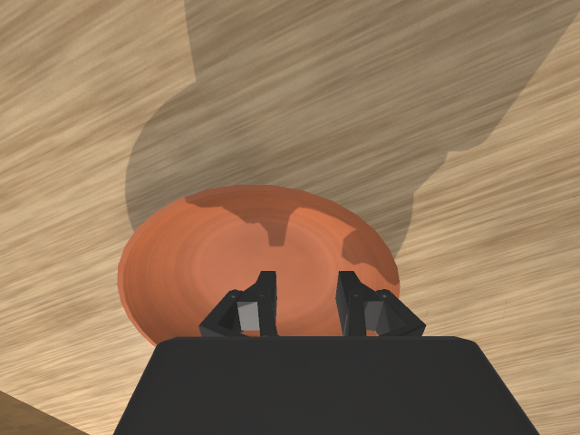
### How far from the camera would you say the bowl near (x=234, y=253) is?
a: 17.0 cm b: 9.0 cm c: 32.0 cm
a: 17.0 cm

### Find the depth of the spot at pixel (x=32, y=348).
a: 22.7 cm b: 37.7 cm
a: 22.7 cm

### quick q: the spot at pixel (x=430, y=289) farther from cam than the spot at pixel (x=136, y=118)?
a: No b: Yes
b: Yes

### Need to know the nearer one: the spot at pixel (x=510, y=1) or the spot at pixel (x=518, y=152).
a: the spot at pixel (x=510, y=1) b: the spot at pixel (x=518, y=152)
a: the spot at pixel (x=510, y=1)

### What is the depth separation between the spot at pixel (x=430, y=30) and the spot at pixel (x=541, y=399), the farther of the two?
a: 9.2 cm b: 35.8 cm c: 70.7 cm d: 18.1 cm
d: 18.1 cm

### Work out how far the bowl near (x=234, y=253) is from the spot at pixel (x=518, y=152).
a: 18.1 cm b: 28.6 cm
a: 18.1 cm

